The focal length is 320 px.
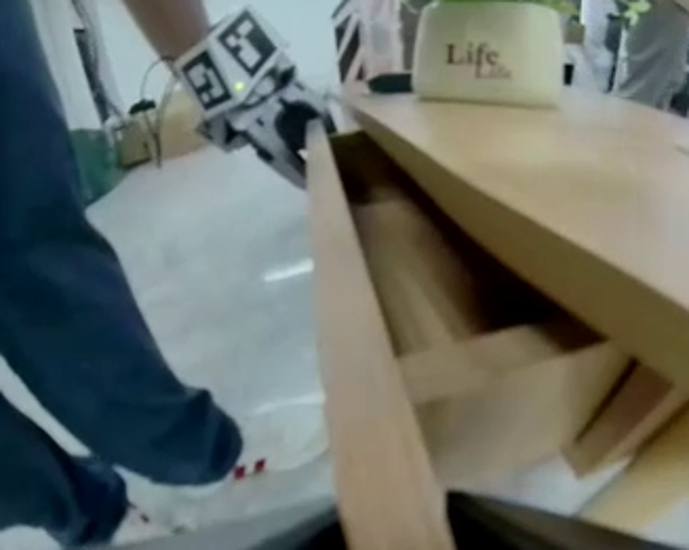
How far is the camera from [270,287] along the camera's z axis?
0.926 meters

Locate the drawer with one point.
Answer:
(451, 338)

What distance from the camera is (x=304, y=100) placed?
1.194ft

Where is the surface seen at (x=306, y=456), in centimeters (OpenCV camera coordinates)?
(-7.2, 29.1, 46.7)

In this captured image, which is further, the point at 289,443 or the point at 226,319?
the point at 226,319

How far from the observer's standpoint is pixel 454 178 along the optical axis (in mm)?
99

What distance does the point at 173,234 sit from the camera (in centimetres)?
153.2

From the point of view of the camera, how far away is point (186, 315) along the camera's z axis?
0.932 metres

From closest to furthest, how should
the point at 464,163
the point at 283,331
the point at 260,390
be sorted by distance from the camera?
the point at 464,163 → the point at 260,390 → the point at 283,331

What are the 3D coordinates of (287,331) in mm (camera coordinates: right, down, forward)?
(-137, 132, 752)

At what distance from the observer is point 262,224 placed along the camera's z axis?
1.334m

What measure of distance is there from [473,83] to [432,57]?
4.0 cm

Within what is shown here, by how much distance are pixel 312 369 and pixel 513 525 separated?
60.9 cm

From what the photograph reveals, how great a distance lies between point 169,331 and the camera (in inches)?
34.84

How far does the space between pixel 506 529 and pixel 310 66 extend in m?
6.777

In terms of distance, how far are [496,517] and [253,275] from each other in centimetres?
100.1

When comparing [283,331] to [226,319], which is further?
[226,319]

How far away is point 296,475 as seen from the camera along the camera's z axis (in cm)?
44.6
